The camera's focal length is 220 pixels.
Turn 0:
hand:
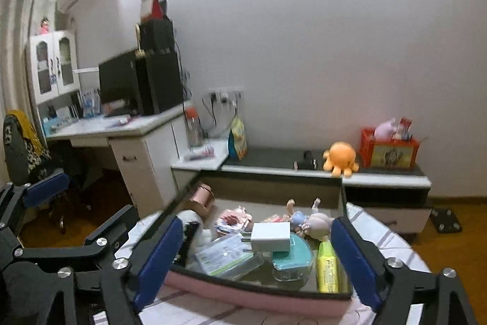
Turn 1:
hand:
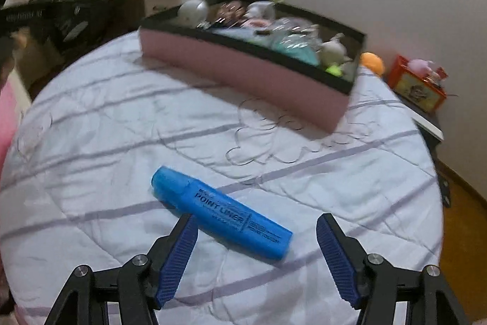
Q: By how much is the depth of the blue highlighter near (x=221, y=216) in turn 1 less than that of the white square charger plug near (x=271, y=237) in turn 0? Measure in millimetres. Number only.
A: 128
